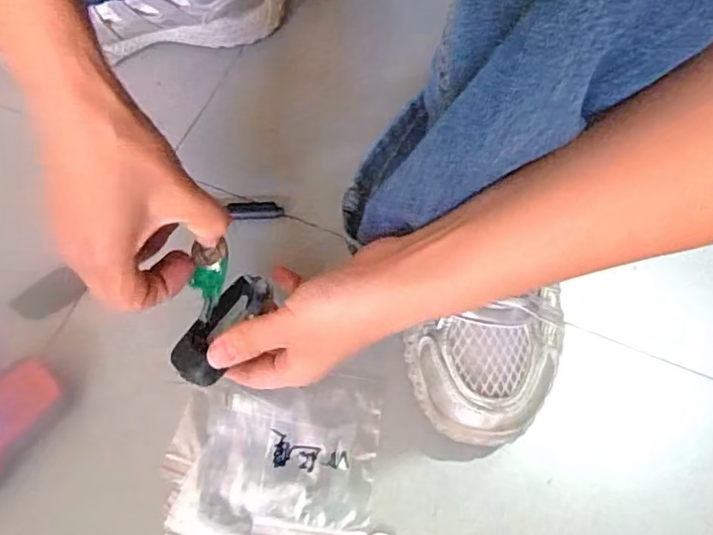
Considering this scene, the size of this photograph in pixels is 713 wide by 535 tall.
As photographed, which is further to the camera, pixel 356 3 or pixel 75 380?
pixel 356 3

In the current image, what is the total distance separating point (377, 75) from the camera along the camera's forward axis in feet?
1.584

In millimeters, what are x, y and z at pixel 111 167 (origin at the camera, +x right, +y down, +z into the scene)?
(-110, -45, 254)

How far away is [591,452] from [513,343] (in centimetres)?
9.7

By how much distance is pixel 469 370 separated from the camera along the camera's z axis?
339mm

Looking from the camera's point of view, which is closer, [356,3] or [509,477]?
[509,477]

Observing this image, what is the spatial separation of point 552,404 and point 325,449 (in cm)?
15.2

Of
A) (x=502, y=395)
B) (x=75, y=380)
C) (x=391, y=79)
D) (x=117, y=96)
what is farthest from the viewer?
(x=391, y=79)

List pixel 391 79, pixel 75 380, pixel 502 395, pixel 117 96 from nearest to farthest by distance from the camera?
pixel 117 96 → pixel 502 395 → pixel 75 380 → pixel 391 79

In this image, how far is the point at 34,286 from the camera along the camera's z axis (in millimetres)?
402

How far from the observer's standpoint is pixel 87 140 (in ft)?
0.819

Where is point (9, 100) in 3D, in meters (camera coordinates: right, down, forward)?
(-0.297, -0.143, 0.482)

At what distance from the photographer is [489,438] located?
33.9 centimetres

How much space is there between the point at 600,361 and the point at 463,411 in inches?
4.89

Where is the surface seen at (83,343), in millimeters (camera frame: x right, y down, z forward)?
(-182, 51, 382)

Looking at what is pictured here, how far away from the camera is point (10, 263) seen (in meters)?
0.414

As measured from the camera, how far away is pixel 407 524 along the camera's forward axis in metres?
0.350

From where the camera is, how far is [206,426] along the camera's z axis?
36.5 centimetres

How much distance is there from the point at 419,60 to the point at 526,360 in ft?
0.922

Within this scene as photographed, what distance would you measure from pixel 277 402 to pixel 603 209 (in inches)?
9.26

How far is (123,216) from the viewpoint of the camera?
0.861 ft

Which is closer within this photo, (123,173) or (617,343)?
(123,173)

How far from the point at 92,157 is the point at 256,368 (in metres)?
0.138
